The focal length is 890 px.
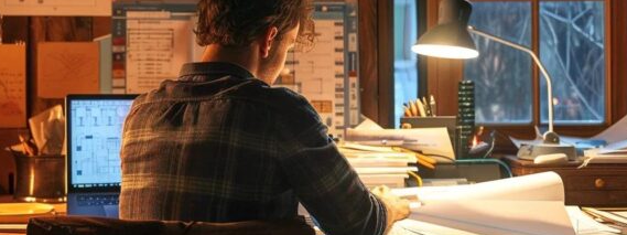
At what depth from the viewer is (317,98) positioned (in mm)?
3011

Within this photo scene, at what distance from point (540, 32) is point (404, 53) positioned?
542 millimetres

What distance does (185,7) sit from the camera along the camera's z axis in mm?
2962

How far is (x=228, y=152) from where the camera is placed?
5.12 feet

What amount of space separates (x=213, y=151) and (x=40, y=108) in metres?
1.58

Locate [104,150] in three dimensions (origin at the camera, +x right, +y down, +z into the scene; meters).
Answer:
(-0.57, 0.09, 2.39)

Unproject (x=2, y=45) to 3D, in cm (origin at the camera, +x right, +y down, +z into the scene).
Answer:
(-104, -24, 291)

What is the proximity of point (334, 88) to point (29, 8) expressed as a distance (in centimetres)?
106

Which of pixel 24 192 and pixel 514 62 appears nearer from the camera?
pixel 24 192

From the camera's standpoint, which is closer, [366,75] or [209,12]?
[209,12]

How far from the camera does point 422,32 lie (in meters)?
3.16

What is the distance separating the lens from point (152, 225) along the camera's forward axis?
4.09 feet

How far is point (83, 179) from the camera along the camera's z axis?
238 centimetres

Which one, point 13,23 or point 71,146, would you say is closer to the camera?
point 71,146

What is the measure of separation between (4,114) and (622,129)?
204cm

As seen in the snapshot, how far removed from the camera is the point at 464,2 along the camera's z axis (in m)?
2.64

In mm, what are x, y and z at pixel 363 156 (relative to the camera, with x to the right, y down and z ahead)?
(134, 105, 2436)

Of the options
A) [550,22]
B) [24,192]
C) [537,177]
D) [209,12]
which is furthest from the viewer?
[550,22]

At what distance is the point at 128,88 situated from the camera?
2.95 metres

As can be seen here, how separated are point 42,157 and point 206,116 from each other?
4.05 feet

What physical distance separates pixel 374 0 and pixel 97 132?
1.11m

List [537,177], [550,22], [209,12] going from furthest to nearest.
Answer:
[550,22]
[537,177]
[209,12]

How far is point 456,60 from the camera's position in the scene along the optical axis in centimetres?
319
